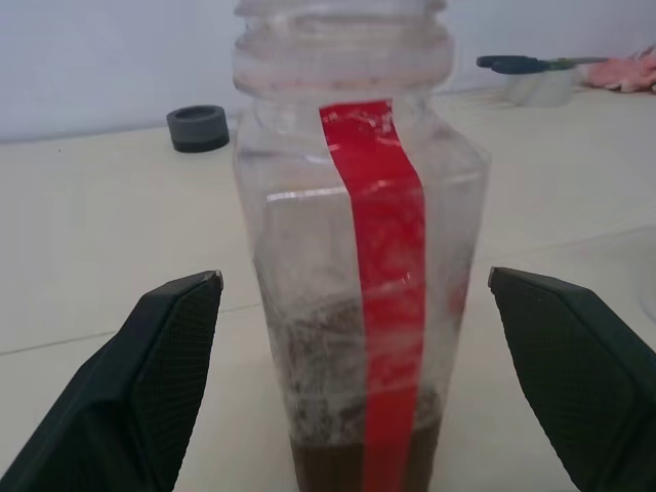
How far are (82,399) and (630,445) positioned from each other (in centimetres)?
8.0

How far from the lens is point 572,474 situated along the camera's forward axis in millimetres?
70

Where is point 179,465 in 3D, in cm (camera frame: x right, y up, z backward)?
(-2.7, -3.9, -7.2)

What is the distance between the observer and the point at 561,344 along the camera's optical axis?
0.073 metres

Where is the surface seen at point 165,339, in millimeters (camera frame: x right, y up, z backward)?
(-27, -15, -67)

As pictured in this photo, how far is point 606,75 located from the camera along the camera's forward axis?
1.814ft

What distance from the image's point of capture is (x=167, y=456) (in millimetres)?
67

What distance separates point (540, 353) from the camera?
8.0 centimetres

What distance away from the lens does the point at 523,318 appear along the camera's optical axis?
0.285 ft

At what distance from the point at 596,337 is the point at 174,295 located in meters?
0.074

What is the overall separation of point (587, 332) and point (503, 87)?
0.579 m

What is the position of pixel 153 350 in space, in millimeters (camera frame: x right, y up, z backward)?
(-28, -16, -64)

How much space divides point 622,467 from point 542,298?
0.030m

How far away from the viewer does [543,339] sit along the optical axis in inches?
3.09

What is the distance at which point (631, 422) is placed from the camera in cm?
5.9

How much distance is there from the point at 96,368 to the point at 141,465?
0.016 metres

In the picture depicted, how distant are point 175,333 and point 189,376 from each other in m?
0.010

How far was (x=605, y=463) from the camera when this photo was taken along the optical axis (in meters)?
0.063
